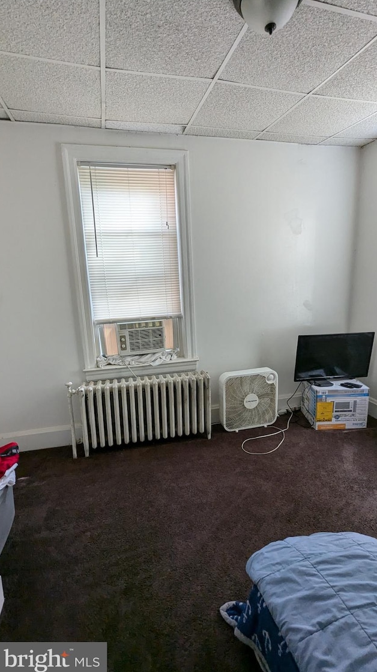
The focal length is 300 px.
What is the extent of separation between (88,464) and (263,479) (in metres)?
1.37

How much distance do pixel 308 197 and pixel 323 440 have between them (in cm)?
227

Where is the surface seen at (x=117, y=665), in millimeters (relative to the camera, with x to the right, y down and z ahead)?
(-266, 1241, 1114)

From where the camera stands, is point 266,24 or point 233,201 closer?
point 266,24

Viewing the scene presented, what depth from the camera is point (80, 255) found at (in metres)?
2.42

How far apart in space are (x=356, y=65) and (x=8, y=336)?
2.91m

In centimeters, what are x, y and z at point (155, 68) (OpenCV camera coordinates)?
(-17, -142, 158)

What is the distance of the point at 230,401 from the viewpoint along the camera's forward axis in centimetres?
273

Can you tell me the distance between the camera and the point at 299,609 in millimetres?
880

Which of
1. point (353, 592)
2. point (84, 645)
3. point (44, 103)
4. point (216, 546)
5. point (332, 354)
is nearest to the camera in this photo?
point (353, 592)

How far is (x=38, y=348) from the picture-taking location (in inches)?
97.3

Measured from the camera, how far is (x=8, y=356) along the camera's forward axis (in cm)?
242

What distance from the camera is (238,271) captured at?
279cm

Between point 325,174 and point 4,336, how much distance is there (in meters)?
3.24

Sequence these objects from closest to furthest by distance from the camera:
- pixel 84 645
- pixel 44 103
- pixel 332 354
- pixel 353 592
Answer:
pixel 353 592, pixel 84 645, pixel 44 103, pixel 332 354

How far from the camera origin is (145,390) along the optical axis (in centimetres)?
251

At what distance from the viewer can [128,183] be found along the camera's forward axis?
8.11 ft

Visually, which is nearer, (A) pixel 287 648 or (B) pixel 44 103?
(A) pixel 287 648

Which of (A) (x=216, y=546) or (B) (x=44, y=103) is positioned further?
(B) (x=44, y=103)

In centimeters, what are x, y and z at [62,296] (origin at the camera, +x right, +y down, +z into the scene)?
(-104, -33, 246)

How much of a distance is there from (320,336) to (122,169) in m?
2.29

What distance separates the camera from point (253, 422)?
2.83m

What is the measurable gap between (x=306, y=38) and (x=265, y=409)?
253 centimetres
